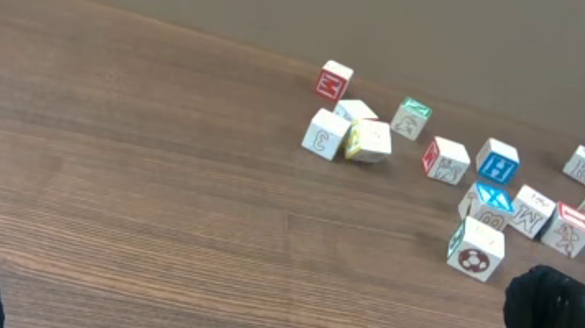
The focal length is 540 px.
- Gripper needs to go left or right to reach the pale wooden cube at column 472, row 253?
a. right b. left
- a
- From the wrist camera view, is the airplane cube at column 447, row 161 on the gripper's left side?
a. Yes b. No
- b
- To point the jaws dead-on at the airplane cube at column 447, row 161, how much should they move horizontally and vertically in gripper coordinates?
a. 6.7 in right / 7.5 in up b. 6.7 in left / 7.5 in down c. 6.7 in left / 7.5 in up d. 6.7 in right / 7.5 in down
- d
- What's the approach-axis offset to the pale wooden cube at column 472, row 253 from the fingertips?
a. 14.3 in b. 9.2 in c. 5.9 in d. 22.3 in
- b
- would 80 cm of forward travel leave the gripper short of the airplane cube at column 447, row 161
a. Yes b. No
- b
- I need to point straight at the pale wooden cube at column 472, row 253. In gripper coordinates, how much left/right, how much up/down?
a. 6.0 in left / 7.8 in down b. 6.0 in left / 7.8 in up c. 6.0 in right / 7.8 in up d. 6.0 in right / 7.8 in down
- d
